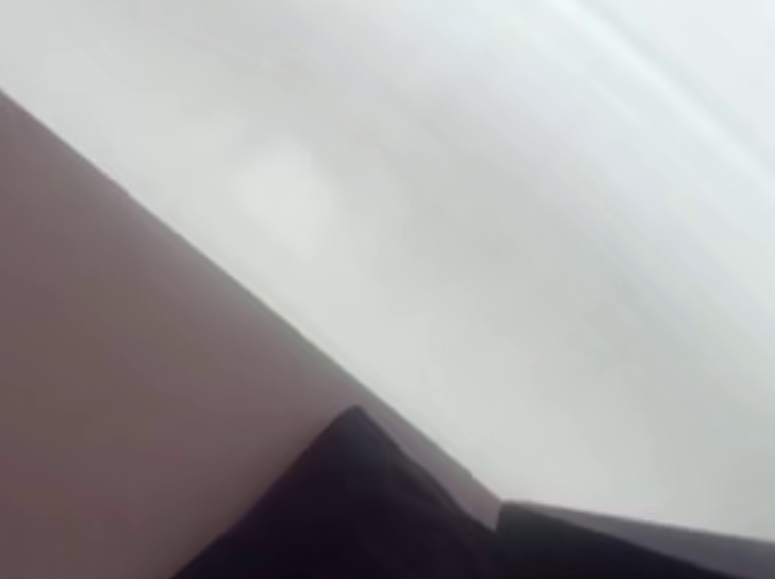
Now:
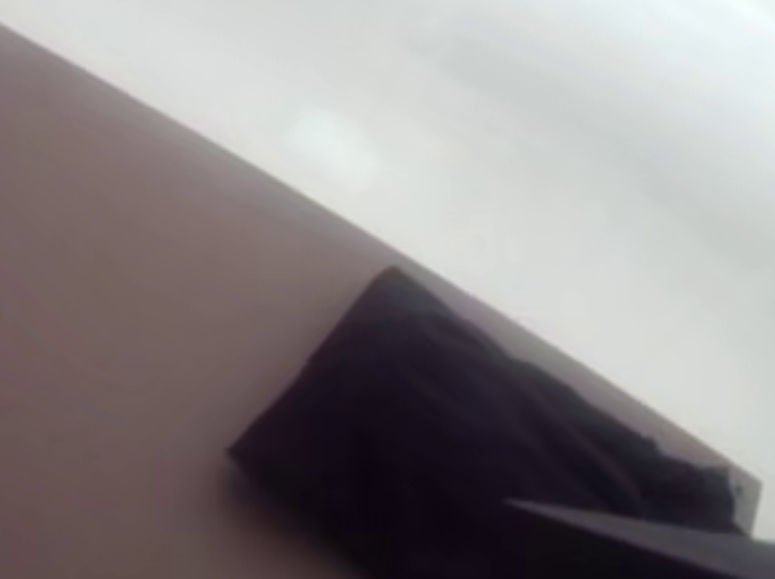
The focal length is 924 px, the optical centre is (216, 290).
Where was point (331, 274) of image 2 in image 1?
[287, 407]
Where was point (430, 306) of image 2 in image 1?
[390, 456]
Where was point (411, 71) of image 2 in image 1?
[404, 196]
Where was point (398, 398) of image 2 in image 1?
[345, 556]
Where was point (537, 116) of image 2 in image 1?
[527, 264]
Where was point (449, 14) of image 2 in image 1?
[455, 147]
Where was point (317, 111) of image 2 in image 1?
[299, 217]
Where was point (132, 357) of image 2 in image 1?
[74, 471]
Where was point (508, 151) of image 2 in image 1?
[489, 293]
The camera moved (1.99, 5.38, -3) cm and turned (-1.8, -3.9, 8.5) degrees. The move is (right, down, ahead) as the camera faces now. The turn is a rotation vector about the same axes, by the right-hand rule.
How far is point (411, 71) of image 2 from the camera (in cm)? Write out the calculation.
In image 1: (404, 196)
Lens distortion: too large to triangulate
Depth ~ 66.6 cm
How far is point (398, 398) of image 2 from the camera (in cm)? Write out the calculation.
In image 1: (345, 556)
Lens distortion: too large to triangulate
Depth ~ 50.8 cm
